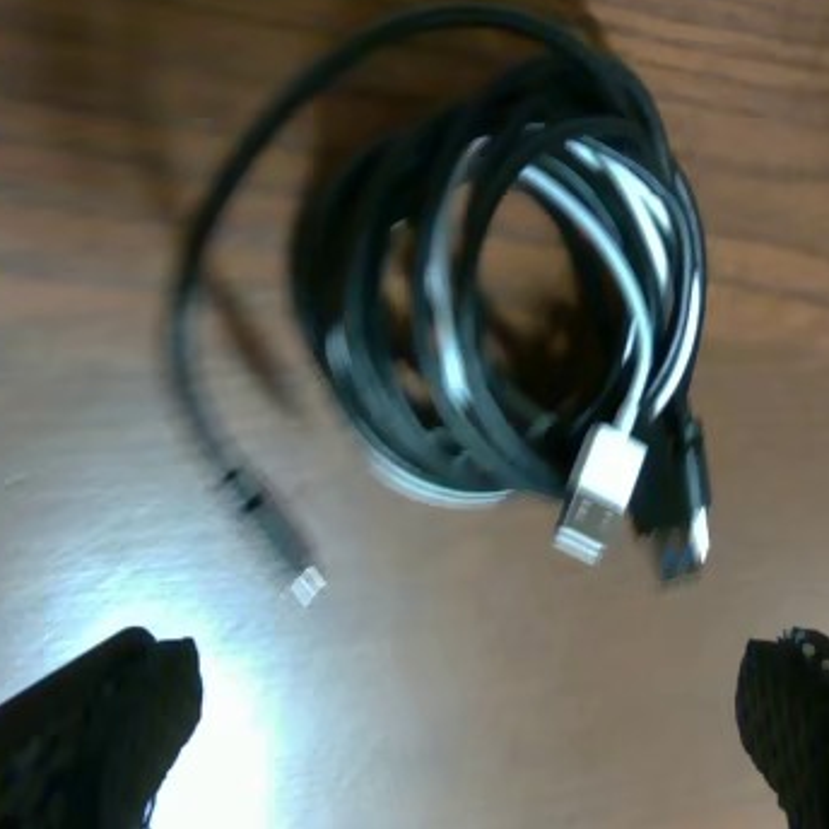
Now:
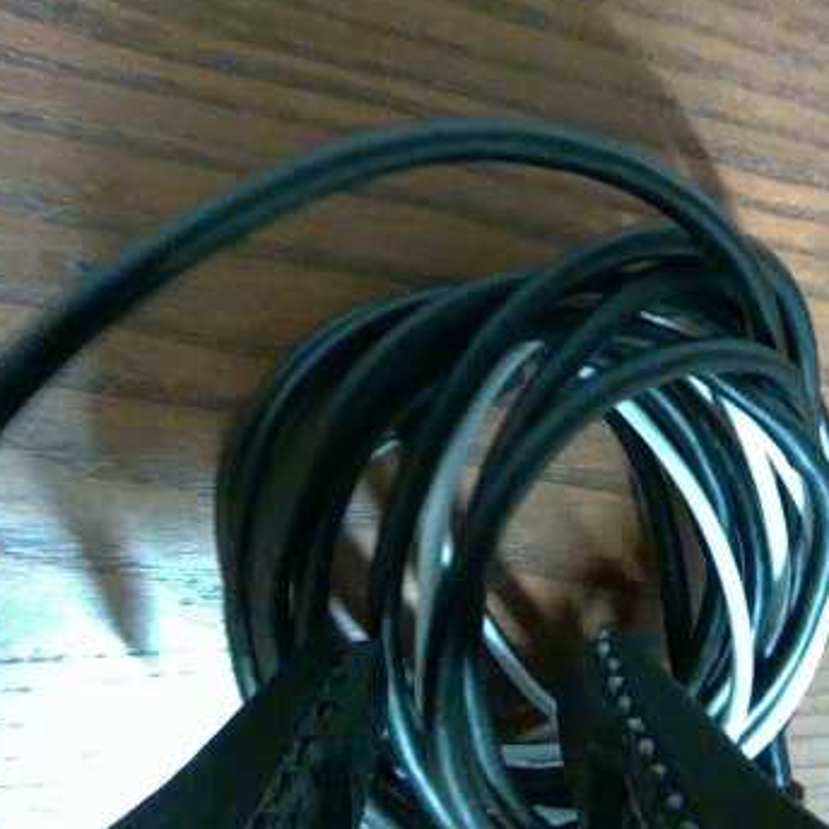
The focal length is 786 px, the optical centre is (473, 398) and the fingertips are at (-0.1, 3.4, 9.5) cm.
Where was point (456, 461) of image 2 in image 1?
[446, 220]
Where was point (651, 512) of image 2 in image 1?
[574, 256]
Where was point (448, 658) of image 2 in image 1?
[460, 306]
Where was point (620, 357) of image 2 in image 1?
[532, 136]
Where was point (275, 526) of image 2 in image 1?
[349, 273]
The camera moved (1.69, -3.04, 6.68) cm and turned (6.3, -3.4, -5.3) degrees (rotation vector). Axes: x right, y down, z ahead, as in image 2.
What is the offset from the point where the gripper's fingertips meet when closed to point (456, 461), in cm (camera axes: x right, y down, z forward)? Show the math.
In image 1: (446, 220)
Lens distortion: small
Corrected for the turn = (446, 220) rotated by (-6.3, 3.4, 5.3) degrees = (505, 309)
Shift in y = 309 − 461 = -152 px
Pixels from centre = 309 − 398 = -89 px
Depth = (focal length × move down − pixels from centre × move ahead) / shift = (786 × (-3.04) − (-89) × 6.68) / (-152) = (-2389.44 − (-594.52)) / (-152) = -1794.92 / (-152) = 11.8 cm
Right of the camera = (x − centre x) × depth / focal length = (456 − 473) × 11.8 / 786 = -0.3 cm
Down from the camera = (y − centre y) × depth / focal length = (461 − 398) × 11.8 / 786 = 0.9 cm
Offset = (right, down, depth) − fingertips = (-0.3, 0.9, 11.8) − (-0.1, 3.4, 9.5) = (-0.2, -2.5, 2.3) cm
Between the fingers? no
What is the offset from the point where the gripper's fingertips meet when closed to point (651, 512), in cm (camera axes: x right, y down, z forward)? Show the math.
In image 1: (574, 256)
Lens distortion: small
Corrected for the turn = (574, 256) rotated by (-6.3, 3.4, 5.3) degrees = (629, 355)
Shift in y = 355 − 512 = -157 px
Pixels from centre = 355 − 398 = -43 px
Depth = (focal length × move down − pixels from centre × move ahead) / shift = (786 × (-3.04) − (-43) × 6.68) / (-157) = (-2389.44 − (-287.24)) / (-157) = -2102.2 / (-157) = 13.4 cm
Right of the camera = (x − centre x) × depth / focal length = (651 − 473) × 13.4 / 786 = 3.0 cm
Down from the camera = (y − centre y) × depth / focal length = (512 − 398) × 13.4 / 786 = 1.9 cm
Offset = (right, down, depth) − fingertips = (3.0, 1.9, 13.4) − (-0.1, 3.4, 9.5) = (3.1, -1.5, 3.9) cm
Between the fingers? no
